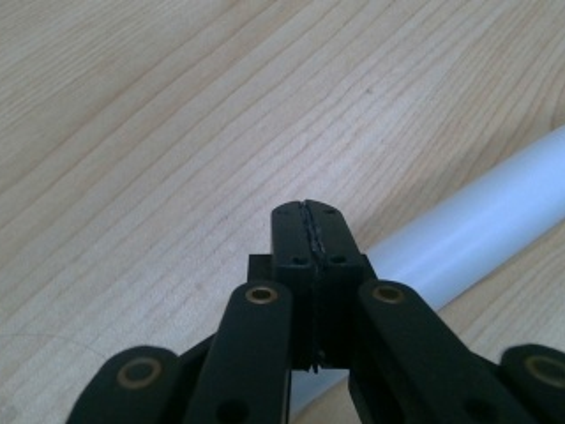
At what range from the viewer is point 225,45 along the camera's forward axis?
0.496 ft

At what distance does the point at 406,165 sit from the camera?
5.52 inches

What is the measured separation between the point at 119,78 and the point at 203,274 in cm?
8.3

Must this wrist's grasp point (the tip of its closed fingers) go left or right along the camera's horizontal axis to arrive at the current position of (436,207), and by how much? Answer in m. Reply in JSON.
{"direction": "right", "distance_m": 0.048}

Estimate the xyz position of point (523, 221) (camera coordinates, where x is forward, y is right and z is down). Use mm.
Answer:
(125, 76, 3)

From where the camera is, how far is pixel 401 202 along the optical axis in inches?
5.36

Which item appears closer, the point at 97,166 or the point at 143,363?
the point at 143,363

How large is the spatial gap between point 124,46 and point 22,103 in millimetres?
44

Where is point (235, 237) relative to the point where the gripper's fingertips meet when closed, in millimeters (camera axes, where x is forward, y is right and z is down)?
(16, -20, 1)

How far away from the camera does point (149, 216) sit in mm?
130

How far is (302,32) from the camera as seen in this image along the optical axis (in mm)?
155

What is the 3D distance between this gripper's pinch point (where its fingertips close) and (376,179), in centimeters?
4.3

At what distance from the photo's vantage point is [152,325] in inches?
4.74

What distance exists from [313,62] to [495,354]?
120 mm

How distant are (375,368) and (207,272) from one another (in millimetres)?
71

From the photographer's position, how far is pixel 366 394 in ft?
0.236

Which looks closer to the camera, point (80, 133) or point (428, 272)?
point (428, 272)

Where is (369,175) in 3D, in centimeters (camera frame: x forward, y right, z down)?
(13.8, 3.1, -1.3)

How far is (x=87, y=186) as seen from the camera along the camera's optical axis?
0.434ft

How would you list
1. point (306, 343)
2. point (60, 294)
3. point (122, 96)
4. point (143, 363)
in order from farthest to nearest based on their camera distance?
1. point (122, 96)
2. point (60, 294)
3. point (306, 343)
4. point (143, 363)

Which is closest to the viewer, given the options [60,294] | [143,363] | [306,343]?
[143,363]

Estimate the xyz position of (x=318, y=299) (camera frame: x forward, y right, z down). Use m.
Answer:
(0.078, 0.007, 0.018)

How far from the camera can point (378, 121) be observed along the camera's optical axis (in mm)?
145

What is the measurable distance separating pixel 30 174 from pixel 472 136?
16.1 cm

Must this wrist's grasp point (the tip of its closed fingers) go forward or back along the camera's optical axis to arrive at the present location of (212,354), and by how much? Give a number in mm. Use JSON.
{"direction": "back", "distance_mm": 56}

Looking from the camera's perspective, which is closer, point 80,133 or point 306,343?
point 306,343

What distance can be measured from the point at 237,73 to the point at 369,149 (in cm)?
5.8
